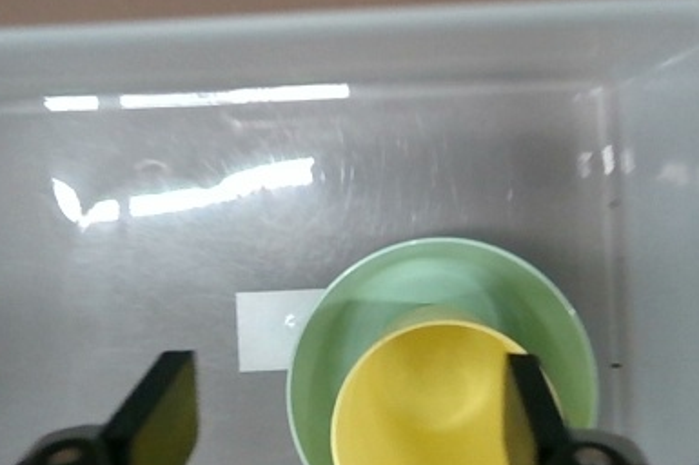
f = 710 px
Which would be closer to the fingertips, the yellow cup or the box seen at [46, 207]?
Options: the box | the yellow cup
the yellow cup
